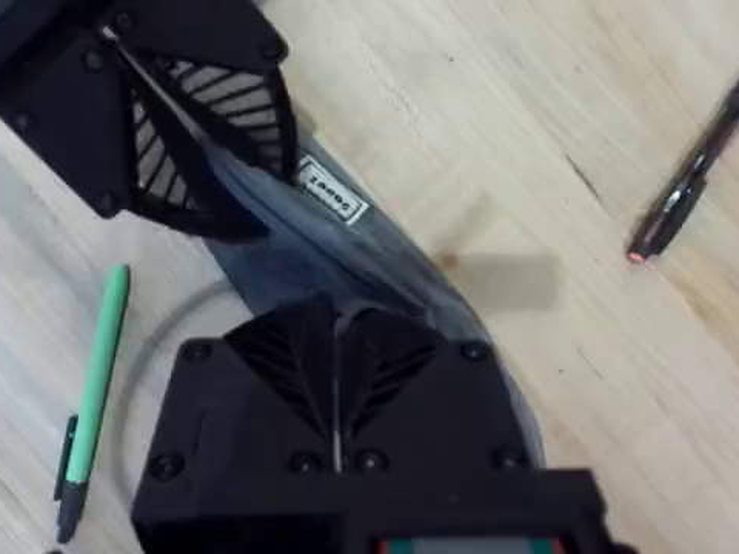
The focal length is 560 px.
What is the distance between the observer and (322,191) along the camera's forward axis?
24.8 centimetres

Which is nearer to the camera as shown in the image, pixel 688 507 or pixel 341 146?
pixel 341 146

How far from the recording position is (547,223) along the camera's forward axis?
306 mm

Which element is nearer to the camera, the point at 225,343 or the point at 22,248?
the point at 225,343

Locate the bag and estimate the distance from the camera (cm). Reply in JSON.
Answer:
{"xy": [348, 262], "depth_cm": 22.9}

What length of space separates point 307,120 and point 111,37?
0.131 meters

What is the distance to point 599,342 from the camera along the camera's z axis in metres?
0.310

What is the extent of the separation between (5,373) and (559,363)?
29.1 cm

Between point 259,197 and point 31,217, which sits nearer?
point 259,197

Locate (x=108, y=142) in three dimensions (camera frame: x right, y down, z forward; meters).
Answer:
(-0.086, -0.044, 0.179)

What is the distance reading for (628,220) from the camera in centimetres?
31.0

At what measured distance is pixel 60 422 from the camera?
285mm

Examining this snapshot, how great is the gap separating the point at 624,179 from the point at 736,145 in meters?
0.064

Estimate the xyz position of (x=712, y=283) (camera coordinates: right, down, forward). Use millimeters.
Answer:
(183, 4, 315)

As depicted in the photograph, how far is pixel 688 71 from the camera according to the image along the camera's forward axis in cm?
31.1

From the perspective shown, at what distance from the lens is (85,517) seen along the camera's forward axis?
0.942ft

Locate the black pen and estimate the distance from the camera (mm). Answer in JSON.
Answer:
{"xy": [702, 154], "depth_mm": 305}

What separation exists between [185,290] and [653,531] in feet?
0.922

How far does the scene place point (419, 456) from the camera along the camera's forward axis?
0.113 metres
